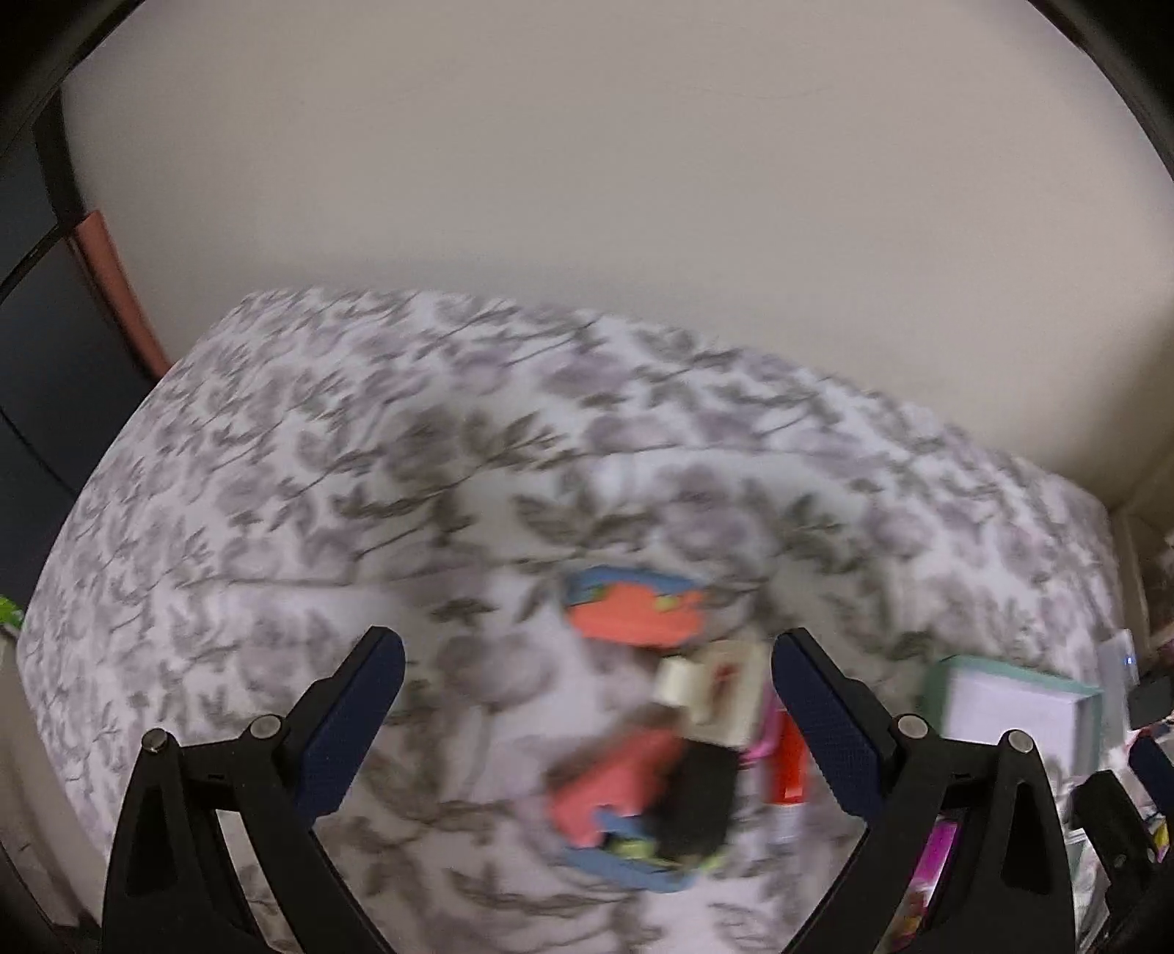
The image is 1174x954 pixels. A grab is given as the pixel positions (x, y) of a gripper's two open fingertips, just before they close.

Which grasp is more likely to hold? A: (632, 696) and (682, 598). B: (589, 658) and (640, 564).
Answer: B

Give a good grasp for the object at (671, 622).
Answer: [[555, 610], [708, 607]]

